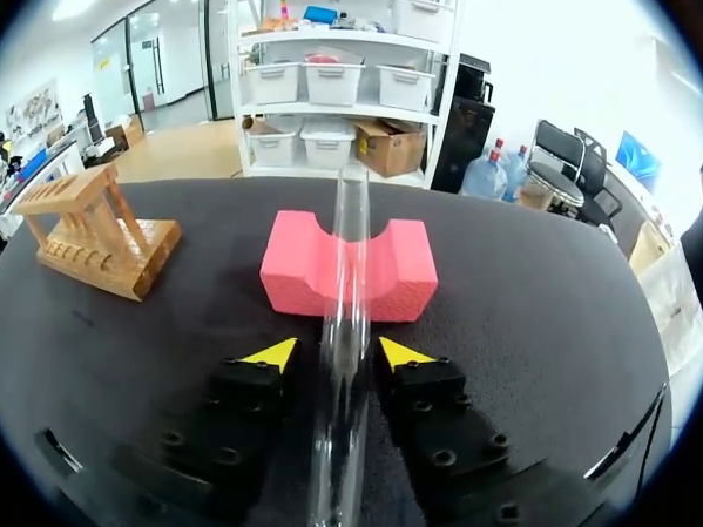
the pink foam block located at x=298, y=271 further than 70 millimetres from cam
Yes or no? yes
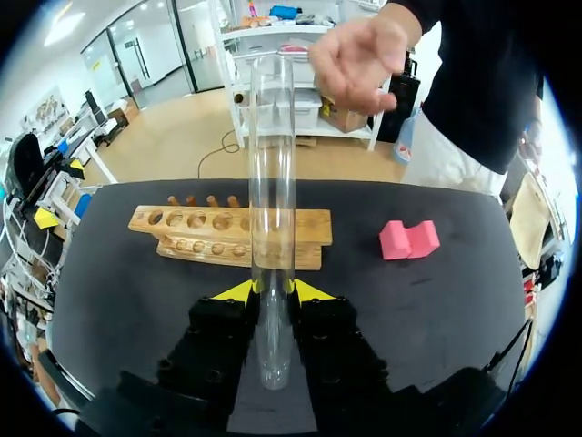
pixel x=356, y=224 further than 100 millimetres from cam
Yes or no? yes
